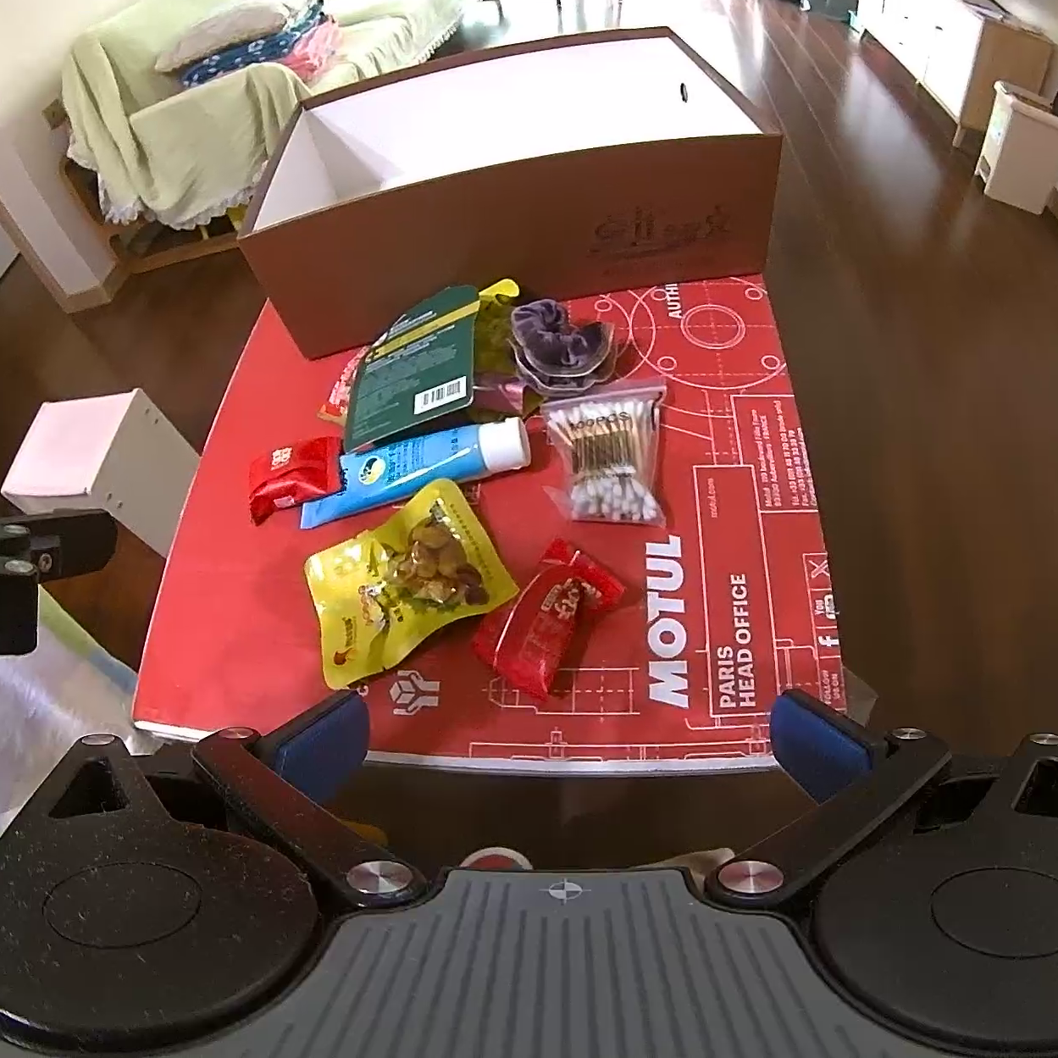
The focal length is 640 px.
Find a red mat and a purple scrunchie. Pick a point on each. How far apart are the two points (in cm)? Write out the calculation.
Red mat: at (736, 483), depth: about 33.7 cm
Purple scrunchie: at (558, 343), depth: about 34.9 cm
Gap across the image: about 12.6 cm
Depth gap = 34.9 - 33.7 = 1.2 cm
Distance = sqrt(gap across the image^2 + depth gap^2) = sqrt(12.6^2 + 1.2^2) = 12.7 cm
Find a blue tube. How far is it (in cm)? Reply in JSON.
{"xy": [414, 470], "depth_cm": 33.8}
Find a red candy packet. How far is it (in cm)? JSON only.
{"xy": [550, 627], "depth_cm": 28.6}
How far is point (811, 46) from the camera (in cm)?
214.9
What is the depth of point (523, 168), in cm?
31.5
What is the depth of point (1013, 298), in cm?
128.3
